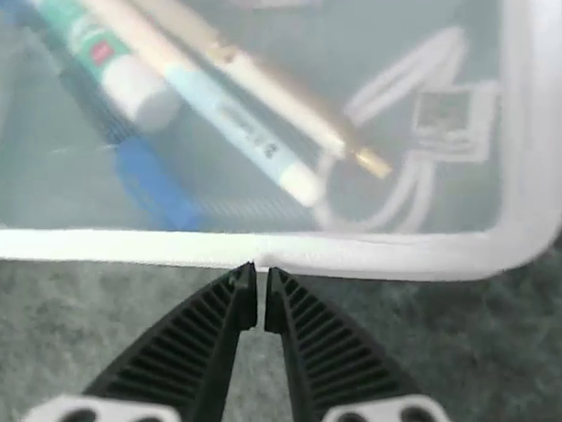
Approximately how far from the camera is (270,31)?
0.175 metres

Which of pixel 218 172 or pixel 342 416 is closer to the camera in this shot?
pixel 342 416

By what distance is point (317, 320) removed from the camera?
0.104 meters

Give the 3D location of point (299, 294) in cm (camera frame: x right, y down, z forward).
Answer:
(0.5, 2.4, 11.6)

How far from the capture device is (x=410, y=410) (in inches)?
2.91

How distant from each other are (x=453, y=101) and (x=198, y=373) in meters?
0.130

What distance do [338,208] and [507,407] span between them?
8.8 cm

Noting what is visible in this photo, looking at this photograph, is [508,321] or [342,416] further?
[508,321]

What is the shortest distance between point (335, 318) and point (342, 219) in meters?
0.057

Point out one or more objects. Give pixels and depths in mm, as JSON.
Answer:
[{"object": "pens", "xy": [239, 127], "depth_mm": 168}]

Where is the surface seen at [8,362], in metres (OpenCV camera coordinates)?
(-0.109, 0.061, 0.168)

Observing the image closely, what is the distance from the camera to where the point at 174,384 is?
0.084m

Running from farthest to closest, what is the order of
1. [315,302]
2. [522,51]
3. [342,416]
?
[522,51] → [315,302] → [342,416]

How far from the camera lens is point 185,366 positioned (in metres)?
0.089

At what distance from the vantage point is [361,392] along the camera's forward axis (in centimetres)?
8.2

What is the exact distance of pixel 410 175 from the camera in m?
0.153

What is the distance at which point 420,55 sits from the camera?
0.161 m

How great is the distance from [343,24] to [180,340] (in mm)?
138
